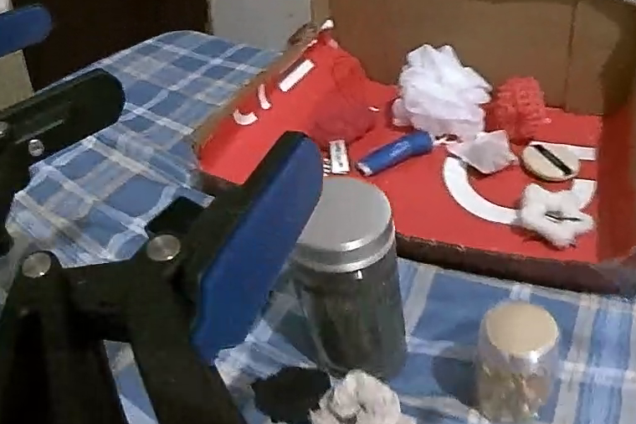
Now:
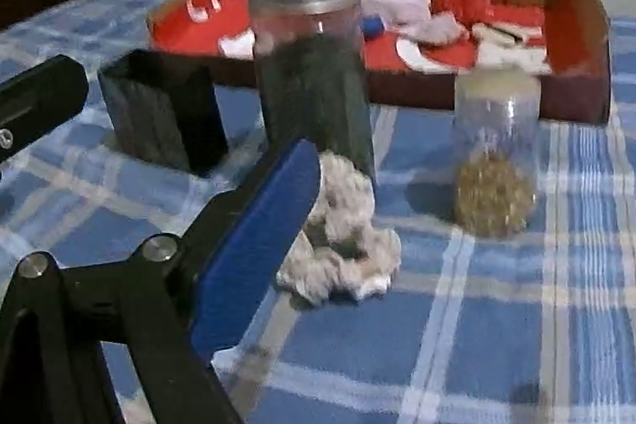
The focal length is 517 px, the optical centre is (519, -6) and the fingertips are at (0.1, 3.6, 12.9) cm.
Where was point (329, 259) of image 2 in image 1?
out of view
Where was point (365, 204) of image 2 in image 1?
[391, 412]
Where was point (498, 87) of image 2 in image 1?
[523, 332]
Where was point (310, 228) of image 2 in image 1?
[342, 421]
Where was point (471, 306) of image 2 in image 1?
out of view
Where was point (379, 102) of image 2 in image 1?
[417, 260]
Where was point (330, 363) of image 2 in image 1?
out of view
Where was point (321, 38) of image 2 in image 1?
[360, 284]
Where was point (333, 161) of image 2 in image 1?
[365, 378]
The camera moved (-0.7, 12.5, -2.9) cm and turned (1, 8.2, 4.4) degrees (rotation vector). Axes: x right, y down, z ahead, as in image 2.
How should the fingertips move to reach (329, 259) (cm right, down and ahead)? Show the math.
In image 1: out of view, so can't triangulate
Depth: about 18.3 cm
Right of the camera: about -7.9 cm
Down from the camera: about 11.0 cm
Offset = (right, down, depth) - fingertips = (-7.9, 11.0, 18.3) - (0.1, 3.6, 12.9) = (-8.0, 7.4, 5.4) cm
Between the fingers? no
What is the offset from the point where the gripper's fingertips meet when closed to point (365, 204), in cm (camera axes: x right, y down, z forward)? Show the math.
In image 1: (391, 412)
Lens distortion: too large to triangulate
Depth: about 20.2 cm
Right of the camera: about -6.6 cm
Down from the camera: about 9.0 cm
Offset = (right, down, depth) - fingertips = (-6.6, 9.0, 20.2) - (0.1, 3.6, 12.9) = (-6.7, 5.4, 7.3) cm
Between the fingers? no
